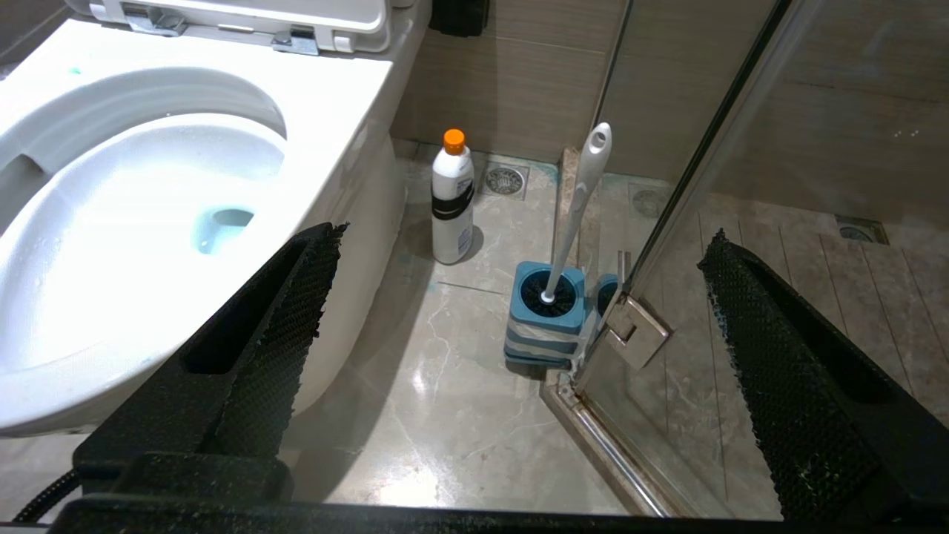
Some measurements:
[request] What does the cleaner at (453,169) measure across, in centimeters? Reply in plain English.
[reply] The breadth of the cleaner at (453,169) is about 7.1 cm.
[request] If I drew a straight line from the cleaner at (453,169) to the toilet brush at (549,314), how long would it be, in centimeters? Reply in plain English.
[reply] The cleaner at (453,169) and the toilet brush at (549,314) sit about 25.9 cm from each other.
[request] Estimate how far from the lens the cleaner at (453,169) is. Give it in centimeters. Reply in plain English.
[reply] Measured from the camera, the cleaner at (453,169) is 72.1 cm away.
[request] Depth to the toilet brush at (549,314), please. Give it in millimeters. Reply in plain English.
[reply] The camera sees the toilet brush at (549,314) at a depth of 657 mm.
